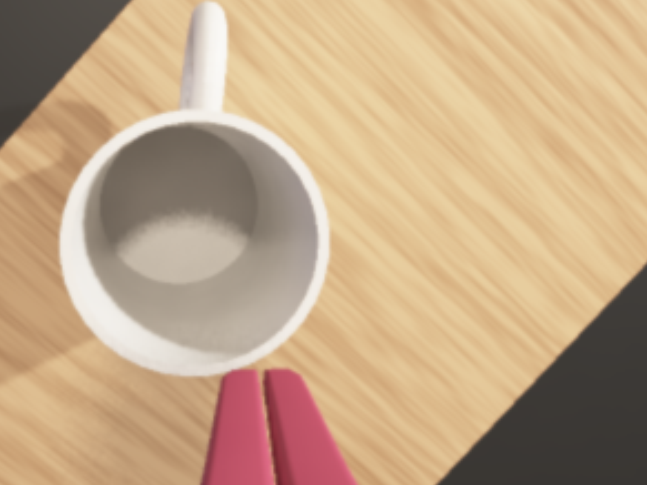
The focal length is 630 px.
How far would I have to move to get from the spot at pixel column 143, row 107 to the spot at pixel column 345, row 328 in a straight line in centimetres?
about 13.5 cm
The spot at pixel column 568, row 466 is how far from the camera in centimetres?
about 34.5 cm
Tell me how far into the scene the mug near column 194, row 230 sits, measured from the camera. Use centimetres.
about 26.9 cm
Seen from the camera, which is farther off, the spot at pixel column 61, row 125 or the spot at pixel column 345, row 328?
the spot at pixel column 345, row 328
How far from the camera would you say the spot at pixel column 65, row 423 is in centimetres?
about 27.1 cm
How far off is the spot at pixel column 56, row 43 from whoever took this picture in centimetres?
about 24.5 cm
